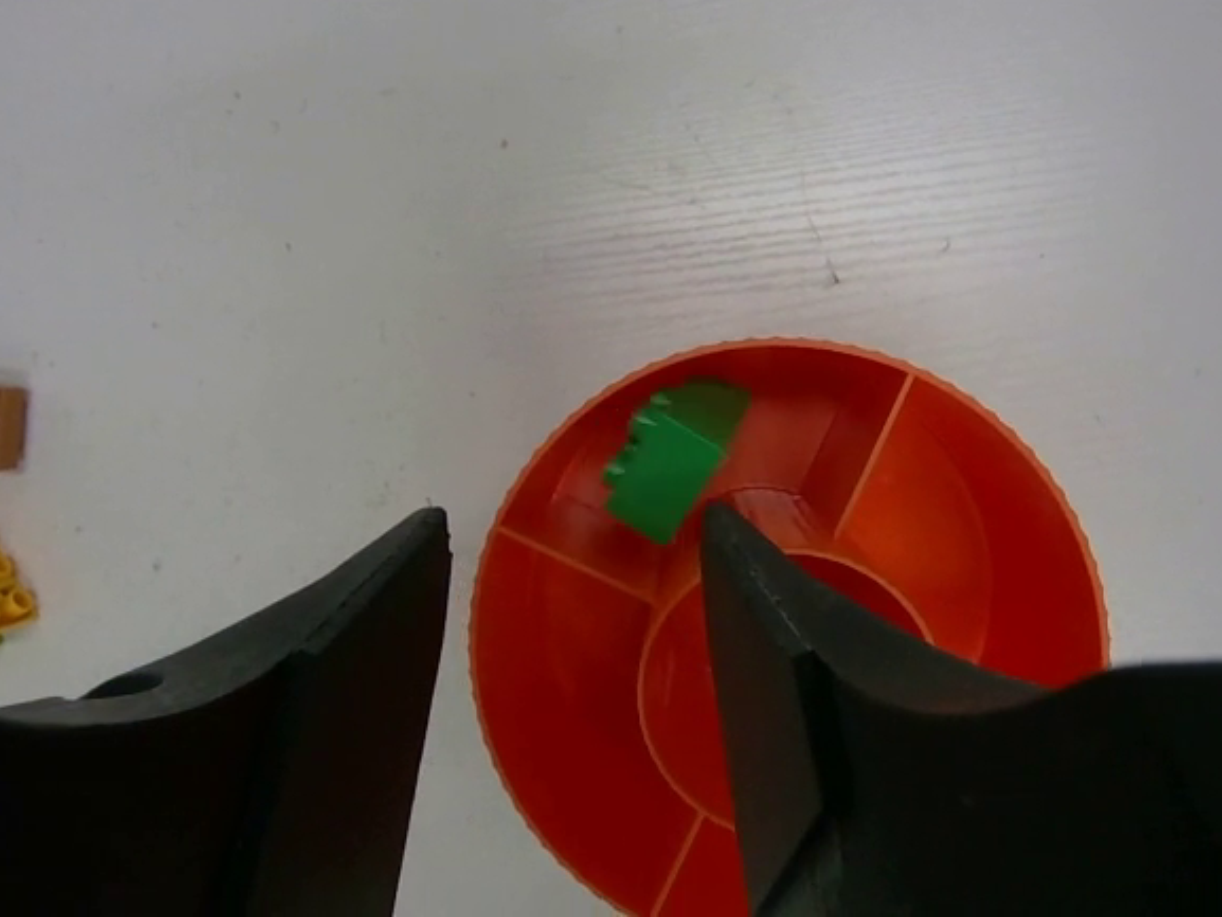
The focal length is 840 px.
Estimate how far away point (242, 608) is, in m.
0.310
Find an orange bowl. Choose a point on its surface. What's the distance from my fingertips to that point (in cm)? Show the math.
Where the fingertips would meet: at (574, 523), depth: about 14.9 cm
Orange bowl: at (981, 536), depth: about 24.5 cm
Ahead = object depth - fingertip depth = 24.5 - 14.9 = 9.6 cm
Right of the fingertips: about 11.6 cm
Down from the fingertips: about 1.7 cm
Distance = sqrt(ahead^2 + right^2 + down^2) = sqrt(9.6^2 + 11.6^2 + 1.7^2) = 15.2 cm
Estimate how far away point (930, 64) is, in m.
0.275
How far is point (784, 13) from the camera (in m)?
0.280
